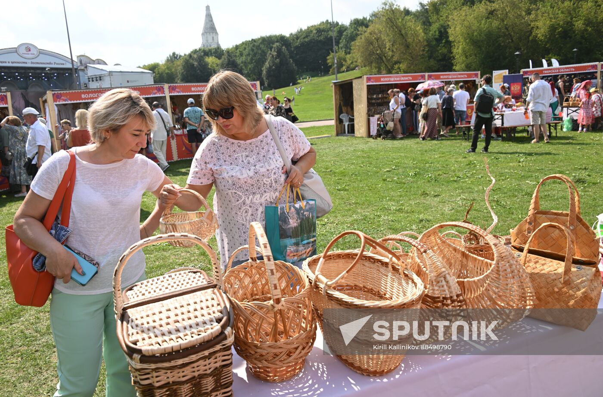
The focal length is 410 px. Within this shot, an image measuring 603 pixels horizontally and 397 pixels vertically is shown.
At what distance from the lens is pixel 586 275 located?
1.74 meters

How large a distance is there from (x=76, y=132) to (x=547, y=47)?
54.5 m

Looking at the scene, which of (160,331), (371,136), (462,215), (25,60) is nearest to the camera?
(160,331)

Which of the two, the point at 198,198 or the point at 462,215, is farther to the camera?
the point at 462,215

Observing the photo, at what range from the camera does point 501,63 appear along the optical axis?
5162 cm

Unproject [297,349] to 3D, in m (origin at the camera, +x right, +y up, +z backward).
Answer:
(-0.01, -0.50, -1.37)

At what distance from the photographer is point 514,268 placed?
163cm

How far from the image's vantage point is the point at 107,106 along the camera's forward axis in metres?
1.70

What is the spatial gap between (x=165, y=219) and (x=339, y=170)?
25.6ft

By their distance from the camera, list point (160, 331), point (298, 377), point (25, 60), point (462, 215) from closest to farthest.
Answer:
point (160, 331) → point (298, 377) → point (462, 215) → point (25, 60)

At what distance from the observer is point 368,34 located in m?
57.4

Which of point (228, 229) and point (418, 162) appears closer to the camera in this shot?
point (228, 229)

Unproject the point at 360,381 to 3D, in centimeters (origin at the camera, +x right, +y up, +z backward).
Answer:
(21, -64, -143)

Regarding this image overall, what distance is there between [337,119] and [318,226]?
13397 millimetres

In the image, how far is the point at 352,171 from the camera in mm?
9328

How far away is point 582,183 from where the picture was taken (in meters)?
6.86

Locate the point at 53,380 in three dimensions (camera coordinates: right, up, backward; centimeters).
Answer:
(-172, -126, -284)

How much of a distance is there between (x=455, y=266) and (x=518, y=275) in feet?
1.35

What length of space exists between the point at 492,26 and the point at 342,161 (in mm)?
50432

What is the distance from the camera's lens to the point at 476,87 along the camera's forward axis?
19.9 m

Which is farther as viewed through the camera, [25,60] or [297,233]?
[25,60]

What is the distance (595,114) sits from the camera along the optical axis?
44.6 feet

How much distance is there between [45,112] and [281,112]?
8243 millimetres
